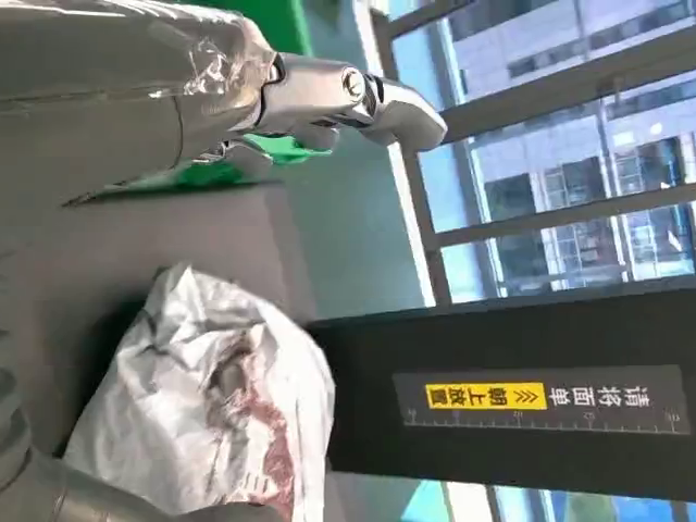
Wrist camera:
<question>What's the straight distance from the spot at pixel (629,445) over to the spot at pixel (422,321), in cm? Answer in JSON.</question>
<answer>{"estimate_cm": 17.1}</answer>
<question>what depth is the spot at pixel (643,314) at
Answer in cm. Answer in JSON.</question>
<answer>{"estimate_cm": 31.8}</answer>
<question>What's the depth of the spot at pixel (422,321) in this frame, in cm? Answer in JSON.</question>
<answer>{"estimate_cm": 40.0}</answer>
